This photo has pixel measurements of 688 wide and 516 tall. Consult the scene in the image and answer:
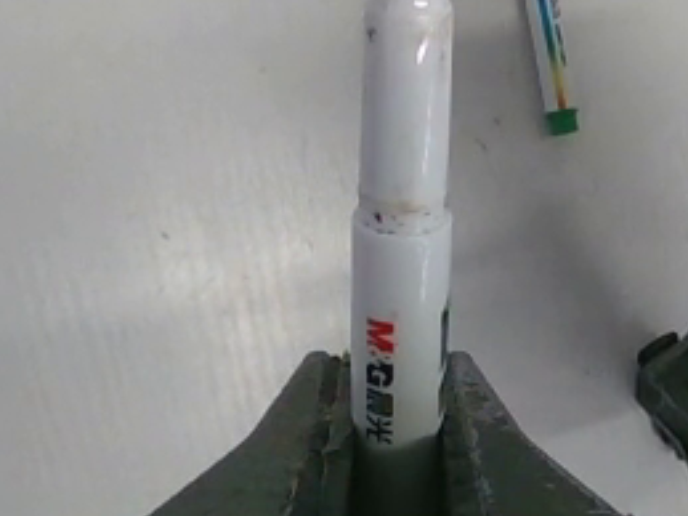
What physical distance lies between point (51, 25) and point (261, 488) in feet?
0.772

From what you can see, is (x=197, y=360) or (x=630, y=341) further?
(x=630, y=341)

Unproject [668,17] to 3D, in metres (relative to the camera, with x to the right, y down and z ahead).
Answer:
(0.112, -0.083, 0.352)

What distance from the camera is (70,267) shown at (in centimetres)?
29.8

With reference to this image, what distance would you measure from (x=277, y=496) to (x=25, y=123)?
0.748 ft

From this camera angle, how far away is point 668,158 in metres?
0.350

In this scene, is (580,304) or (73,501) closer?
(73,501)

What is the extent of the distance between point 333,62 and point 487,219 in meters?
0.069

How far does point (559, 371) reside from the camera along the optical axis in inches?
13.24

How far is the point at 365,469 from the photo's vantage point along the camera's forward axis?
0.111 m

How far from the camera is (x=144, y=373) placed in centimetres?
30.2

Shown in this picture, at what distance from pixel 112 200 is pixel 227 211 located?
0.033 metres

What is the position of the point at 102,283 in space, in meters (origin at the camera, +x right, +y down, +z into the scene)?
(-0.068, 0.007, 0.300)

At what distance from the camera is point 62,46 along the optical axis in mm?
299

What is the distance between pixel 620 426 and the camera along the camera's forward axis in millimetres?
341

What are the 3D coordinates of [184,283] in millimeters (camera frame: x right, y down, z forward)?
(-46, 7, 306)

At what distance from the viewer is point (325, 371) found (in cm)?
13.1

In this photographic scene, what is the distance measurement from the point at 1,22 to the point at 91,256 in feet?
0.229

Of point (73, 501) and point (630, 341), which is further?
point (630, 341)

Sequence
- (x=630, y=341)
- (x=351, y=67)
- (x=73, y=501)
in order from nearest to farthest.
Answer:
(x=73, y=501) < (x=351, y=67) < (x=630, y=341)

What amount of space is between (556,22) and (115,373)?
174 mm

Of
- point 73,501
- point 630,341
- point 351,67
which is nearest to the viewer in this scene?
point 73,501

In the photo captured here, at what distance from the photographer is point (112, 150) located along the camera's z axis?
30.2 cm
